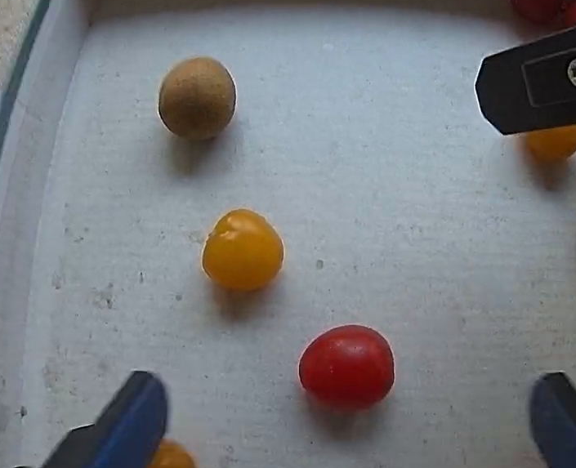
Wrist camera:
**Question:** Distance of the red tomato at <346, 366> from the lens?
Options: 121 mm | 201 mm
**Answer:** 121 mm

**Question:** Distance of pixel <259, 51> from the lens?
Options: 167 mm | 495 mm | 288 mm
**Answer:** 167 mm

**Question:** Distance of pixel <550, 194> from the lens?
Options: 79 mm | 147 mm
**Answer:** 147 mm

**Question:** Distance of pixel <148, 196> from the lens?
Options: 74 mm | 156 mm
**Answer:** 156 mm

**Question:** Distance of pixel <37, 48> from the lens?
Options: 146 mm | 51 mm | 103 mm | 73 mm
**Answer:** 146 mm

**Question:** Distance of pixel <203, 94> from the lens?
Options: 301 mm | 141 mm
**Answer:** 141 mm

